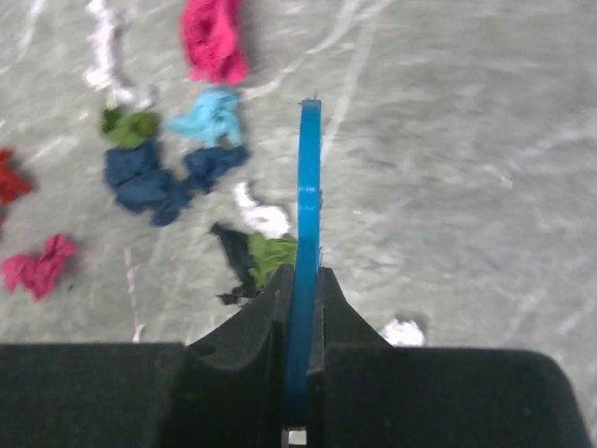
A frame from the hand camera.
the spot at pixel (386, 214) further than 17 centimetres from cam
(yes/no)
yes
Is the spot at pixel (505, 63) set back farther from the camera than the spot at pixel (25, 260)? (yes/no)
no
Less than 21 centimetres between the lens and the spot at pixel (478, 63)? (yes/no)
no
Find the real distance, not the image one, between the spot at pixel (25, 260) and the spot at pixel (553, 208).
Around 47.1 centimetres.
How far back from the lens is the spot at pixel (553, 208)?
Roughly 33.7 centimetres from the viewpoint.
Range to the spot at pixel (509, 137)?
Its depth is about 32.6 centimetres.
